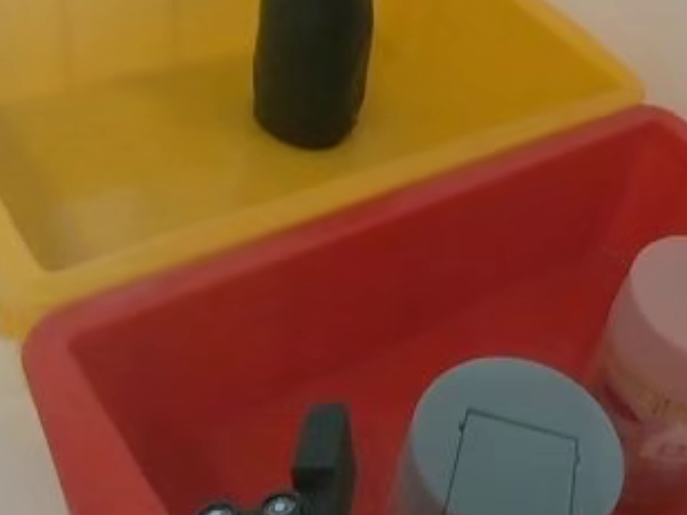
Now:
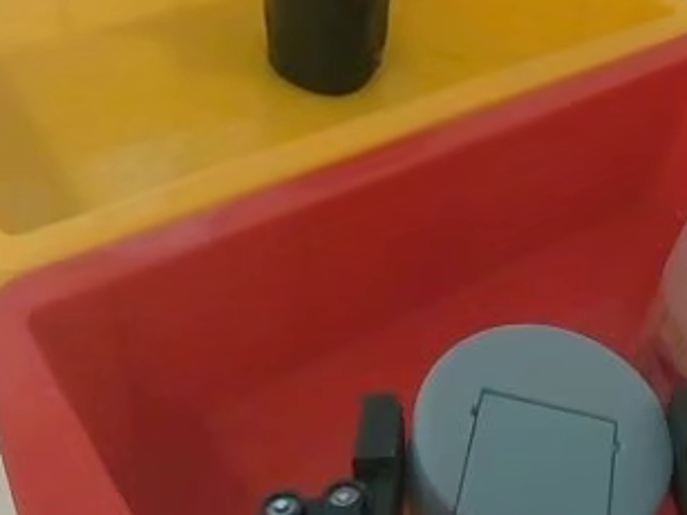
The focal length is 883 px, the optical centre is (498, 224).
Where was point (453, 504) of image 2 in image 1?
[443, 505]
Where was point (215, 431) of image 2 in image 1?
[212, 450]
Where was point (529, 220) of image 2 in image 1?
[491, 267]
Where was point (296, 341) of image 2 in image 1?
[285, 371]
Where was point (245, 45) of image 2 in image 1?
[232, 103]
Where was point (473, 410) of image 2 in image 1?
[460, 427]
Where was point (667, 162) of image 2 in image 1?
[614, 218]
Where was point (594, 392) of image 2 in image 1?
[551, 411]
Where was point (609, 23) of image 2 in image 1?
[564, 93]
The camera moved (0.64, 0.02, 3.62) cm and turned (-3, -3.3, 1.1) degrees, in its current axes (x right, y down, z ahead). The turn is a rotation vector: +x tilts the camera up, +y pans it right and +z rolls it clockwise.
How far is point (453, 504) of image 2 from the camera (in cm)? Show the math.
Same point in image 1: (443, 505)
Lens distortion: small
Without the rotation = (443, 505) rotated by (3, 3.3, -1.1) degrees = (499, 455)
Shift in y = 455 − 504 = -49 px
Pixels from centre = 455 − 224 = 231 px
Depth = (focal length × move down − pixels from centre × move ahead) / shift = (883 × 0.02 − 231 × 3.62) / (-49) = (17.66 − 836.22) / (-49) = -818.56 / (-49) = 16.7 cm
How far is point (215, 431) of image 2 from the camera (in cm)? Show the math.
Same point in image 1: (212, 450)
Lens distortion: small
Without the rotation = (212, 450) rotated by (3, 3.3, -1.1) degrees = (274, 403)
Shift in x = 274 − 215 = 59 px
Pixels from centre = 274 − 498 = -224 px
Depth = (focal length × move right − pixels from centre × move ahead) / shift = (883 × 0.64 − (-224) × 3.62) / 59 = (565.12 − (-810.88)) / 59 = 1376 / 59 = 23.3 cm
